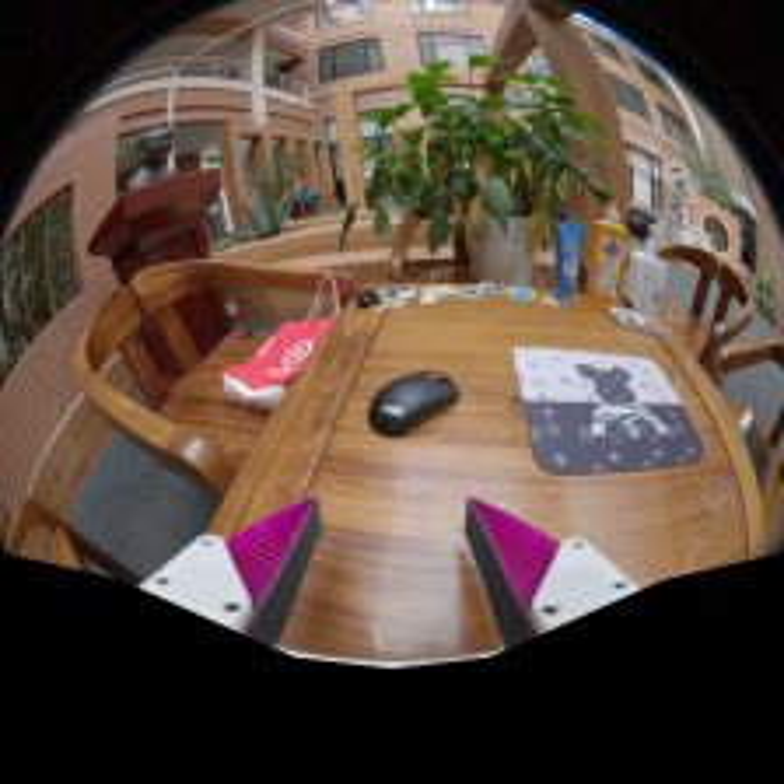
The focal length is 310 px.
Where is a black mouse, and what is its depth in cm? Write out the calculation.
Location: (404, 404)
Opposite edges: (371, 425), (445, 378)
Apparent size = sqrt((445 - 371)^2 + (425 - 378)^2) = 88 px
True size: about 9.1 cm
Distance = focal length * true size / apparent size = 310 * 9.1 / 88 = 32.1 cm
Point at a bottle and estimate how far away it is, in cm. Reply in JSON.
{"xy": [607, 264], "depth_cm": 44.1}
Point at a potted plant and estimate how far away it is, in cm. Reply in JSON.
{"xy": [509, 176], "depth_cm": 79.4}
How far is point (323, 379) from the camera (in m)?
0.381
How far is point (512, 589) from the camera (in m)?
0.077
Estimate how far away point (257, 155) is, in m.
4.273
